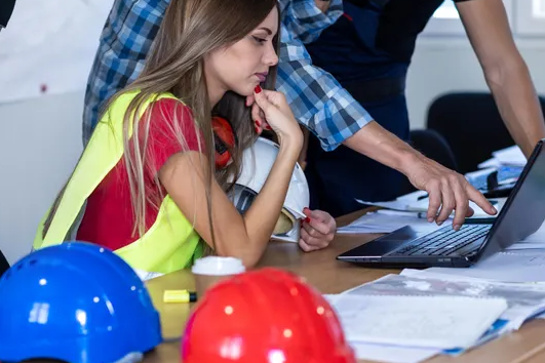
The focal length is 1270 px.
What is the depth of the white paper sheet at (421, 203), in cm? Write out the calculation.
Edges: (360, 200), (498, 211)
Actual span ≈ 29.5 cm
Span in the image = √((498 - 360)² + (211 - 200)²) = 138 px
Depth = focal length × actual span / span in the image = 1270 × 29.5 / 138 = 271.5 cm
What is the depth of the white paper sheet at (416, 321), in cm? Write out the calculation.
Edges: (327, 300), (506, 303)
Actual span ≈ 23.7 cm
Span in the image = √((506 - 327)² + (303 - 300)²) = 179 px
Depth = focal length × actual span / span in the image = 1270 × 23.7 / 179 = 168.2 cm
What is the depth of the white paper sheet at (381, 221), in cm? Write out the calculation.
Edges: (341, 226), (437, 226)
Actual span ≈ 19.3 cm
Span in the image = 437 - 341 = 96 px
Depth = focal length × actual span / span in the image = 1270 × 19.3 / 96 = 255.3 cm
